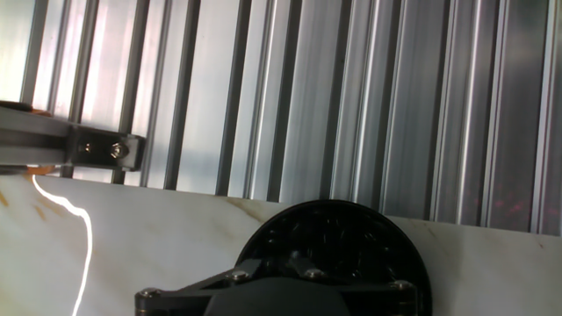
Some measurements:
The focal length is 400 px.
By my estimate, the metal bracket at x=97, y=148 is 28.3 cm from the camera.
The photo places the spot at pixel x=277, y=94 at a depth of 31.1 cm.
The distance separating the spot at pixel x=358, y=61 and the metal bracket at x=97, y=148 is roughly 20.5 cm.
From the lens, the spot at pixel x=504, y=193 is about 30.6 cm away.
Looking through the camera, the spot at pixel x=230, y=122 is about 30.9 cm away.
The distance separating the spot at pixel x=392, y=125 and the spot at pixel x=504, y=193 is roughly 9.9 cm.
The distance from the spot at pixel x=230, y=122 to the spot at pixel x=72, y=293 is 17.4 cm.
